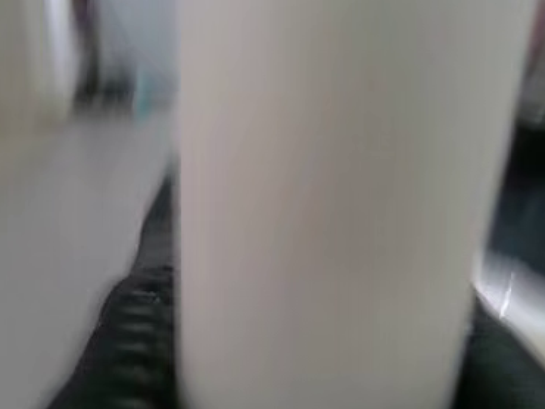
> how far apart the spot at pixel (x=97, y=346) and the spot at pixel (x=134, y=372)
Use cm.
0.6cm
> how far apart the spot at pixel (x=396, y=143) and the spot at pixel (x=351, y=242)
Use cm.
1.0cm
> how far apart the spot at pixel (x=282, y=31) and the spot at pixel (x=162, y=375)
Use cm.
3.8cm
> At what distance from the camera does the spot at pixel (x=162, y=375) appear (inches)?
2.5in
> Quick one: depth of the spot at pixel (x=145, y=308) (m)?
0.070m
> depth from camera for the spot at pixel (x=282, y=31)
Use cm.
5.5cm
